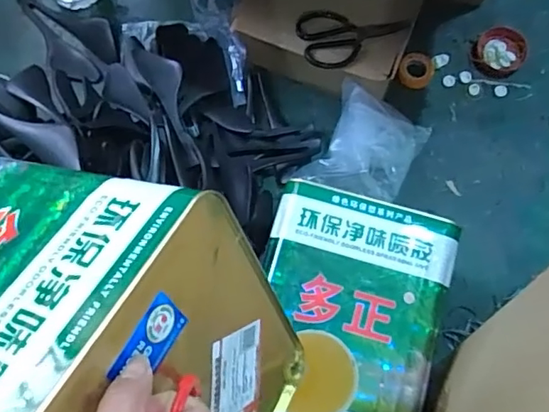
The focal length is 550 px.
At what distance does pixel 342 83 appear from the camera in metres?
0.902

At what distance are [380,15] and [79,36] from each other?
583 mm

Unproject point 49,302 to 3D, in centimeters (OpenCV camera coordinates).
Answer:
(-12.6, 5.4, 30.6)

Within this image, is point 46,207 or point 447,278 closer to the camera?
point 46,207

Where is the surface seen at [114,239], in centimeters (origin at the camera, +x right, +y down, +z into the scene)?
(-9.6, 2.0, 32.7)

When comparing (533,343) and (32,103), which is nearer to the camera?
(533,343)

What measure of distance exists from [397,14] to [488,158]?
29.2 centimetres

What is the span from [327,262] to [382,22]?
434mm

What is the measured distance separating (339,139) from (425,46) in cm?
24.6

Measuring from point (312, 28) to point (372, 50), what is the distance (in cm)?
10.7

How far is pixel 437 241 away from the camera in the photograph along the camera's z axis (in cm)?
68.2

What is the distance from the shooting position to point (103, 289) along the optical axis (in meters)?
0.300

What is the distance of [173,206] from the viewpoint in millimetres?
334

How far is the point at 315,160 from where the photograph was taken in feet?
2.988

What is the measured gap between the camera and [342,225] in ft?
2.255

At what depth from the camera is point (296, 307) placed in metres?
0.663

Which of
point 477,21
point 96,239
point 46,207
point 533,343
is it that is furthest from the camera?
point 477,21

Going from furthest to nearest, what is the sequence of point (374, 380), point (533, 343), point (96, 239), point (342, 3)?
point (342, 3)
point (374, 380)
point (533, 343)
point (96, 239)

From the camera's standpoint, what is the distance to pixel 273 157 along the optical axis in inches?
36.67

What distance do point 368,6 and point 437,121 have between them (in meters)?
0.234

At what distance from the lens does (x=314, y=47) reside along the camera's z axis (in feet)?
2.872

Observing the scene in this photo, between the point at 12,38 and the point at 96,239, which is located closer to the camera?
the point at 96,239

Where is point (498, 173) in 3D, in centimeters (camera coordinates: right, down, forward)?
(38.3, -5.5, 93.5)
